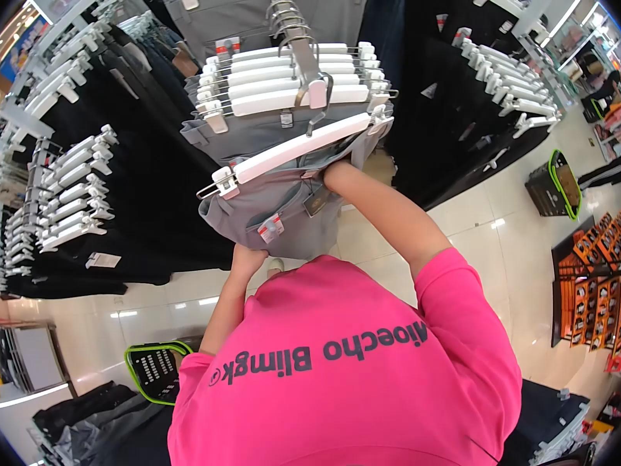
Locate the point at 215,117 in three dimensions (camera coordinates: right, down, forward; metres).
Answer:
(-0.137, -0.164, 0.295)

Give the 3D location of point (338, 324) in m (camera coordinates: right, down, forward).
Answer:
(0.029, 0.097, 0.240)

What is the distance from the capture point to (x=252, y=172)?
0.881 feet

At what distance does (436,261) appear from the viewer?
0.276 metres

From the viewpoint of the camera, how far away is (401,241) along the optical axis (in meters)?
0.331

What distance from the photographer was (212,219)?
292mm

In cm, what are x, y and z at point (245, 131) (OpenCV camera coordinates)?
(-10.5, -16.4, 35.1)

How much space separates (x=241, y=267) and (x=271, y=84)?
1.068 feet

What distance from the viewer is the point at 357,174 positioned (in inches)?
15.47

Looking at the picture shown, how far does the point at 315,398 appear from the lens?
0.567 ft

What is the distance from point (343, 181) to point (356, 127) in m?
0.116

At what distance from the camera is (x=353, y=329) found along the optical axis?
230 millimetres

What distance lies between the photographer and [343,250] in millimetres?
1390

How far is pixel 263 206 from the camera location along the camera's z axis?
379 mm
